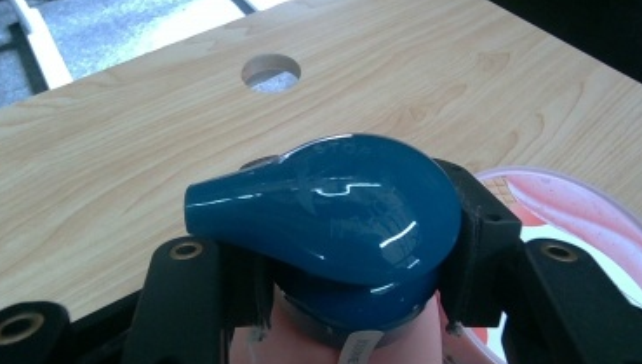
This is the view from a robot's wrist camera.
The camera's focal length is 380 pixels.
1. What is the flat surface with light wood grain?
A table or desk top
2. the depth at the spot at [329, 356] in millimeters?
78mm.
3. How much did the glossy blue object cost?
Can't tell from the photo
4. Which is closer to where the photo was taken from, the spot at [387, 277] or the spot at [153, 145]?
The spot at [387, 277].
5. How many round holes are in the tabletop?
There is one round hole in the tabletop.
